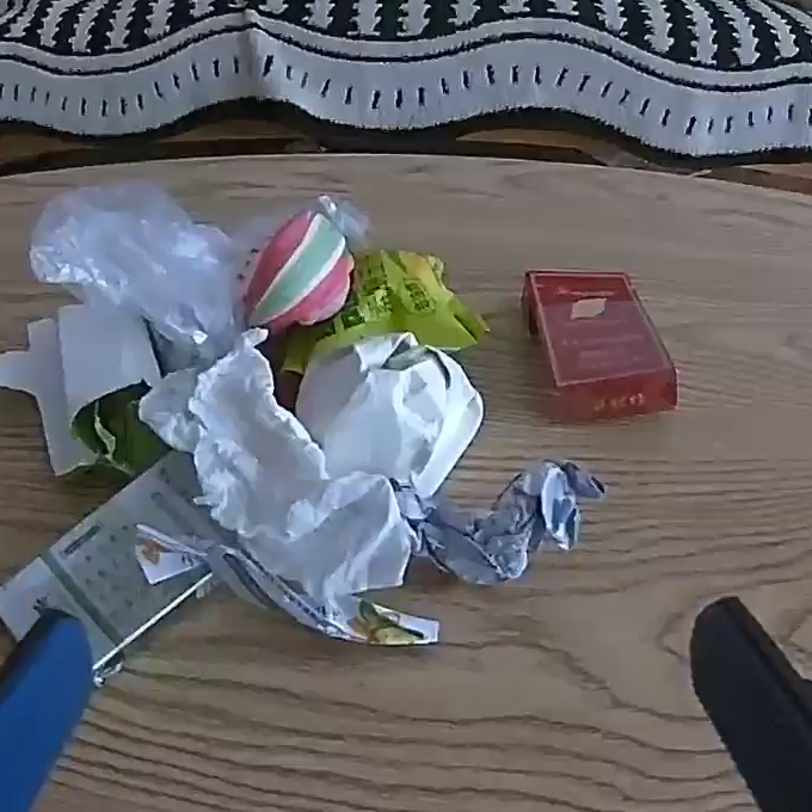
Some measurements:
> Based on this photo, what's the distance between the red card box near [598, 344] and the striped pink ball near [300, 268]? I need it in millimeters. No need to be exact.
139 mm.
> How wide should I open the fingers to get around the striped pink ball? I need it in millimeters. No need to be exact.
50 mm.
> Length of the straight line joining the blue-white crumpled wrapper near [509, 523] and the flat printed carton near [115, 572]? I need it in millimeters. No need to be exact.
143 mm.
